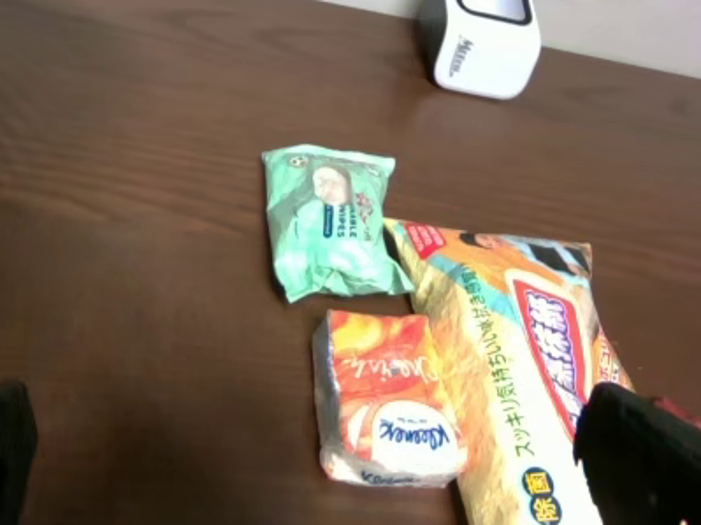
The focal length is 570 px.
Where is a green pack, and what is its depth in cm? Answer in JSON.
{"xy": [327, 185], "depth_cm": 31.7}
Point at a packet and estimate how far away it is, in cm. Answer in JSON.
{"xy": [503, 288], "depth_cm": 26.3}
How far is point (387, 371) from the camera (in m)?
0.25
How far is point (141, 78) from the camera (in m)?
0.41
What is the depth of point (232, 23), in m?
0.50
